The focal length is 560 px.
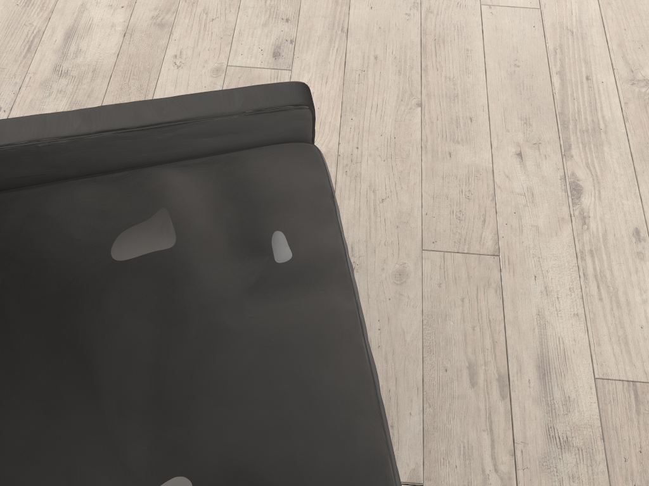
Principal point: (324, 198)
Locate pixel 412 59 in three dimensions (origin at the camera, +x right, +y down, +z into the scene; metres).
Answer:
(0.30, -0.47, 1.90)

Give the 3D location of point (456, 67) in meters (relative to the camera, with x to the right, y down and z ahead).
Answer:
(0.44, -0.44, 1.89)

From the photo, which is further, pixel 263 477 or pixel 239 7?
pixel 239 7

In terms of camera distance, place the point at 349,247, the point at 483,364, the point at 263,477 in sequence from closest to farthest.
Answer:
the point at 263,477
the point at 483,364
the point at 349,247

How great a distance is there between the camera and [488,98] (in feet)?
6.01

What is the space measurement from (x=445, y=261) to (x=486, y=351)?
0.85 ft

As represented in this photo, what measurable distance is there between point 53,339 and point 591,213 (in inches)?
56.3

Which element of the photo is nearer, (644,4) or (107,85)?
(107,85)

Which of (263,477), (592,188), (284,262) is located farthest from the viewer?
(592,188)

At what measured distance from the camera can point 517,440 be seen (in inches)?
53.0

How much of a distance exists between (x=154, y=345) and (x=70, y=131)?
429 millimetres

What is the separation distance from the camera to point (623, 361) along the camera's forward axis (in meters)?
1.44

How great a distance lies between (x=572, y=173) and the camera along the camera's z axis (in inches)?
67.0

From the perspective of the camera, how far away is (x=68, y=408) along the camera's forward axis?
883 millimetres

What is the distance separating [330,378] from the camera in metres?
0.90

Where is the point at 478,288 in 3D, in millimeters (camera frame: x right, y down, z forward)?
(418, 247, 1524)

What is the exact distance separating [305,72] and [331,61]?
101 mm

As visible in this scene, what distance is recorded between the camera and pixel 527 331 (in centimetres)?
147

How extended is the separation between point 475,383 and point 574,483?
0.30 m

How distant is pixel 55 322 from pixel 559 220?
133cm

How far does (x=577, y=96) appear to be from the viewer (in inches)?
72.6

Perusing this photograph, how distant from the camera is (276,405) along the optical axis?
88cm

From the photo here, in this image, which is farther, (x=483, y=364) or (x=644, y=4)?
(x=644, y=4)
